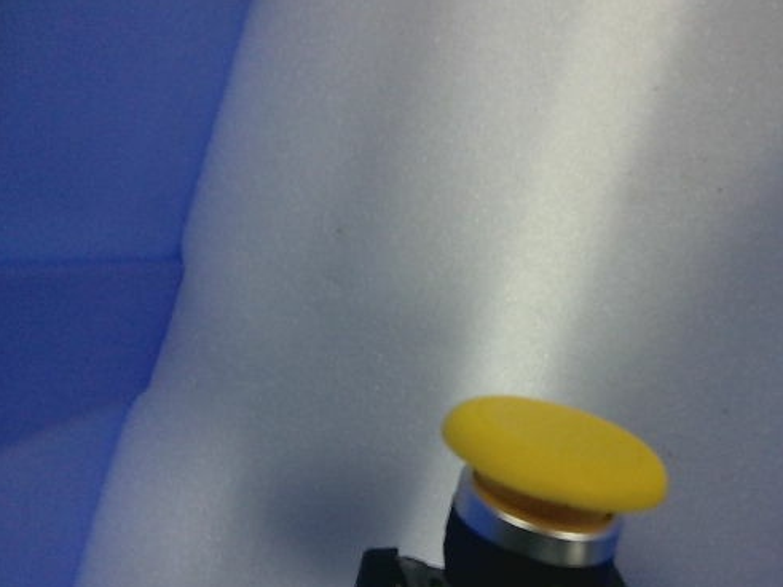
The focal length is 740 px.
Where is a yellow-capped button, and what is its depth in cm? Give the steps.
Location: (549, 452)
Edge pixels: (442, 429), (666, 479)
Size in pixels = sqrt((666 - 442)^2 + (479 - 429)^2) = 230 px
True size: about 4.5 cm
Distance from the camera = focal length * true size / size in pixels = 740 * 4.5 / 230 = 14.5 cm
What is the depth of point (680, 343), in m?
0.18
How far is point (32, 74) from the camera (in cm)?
10.0
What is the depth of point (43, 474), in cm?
14.2
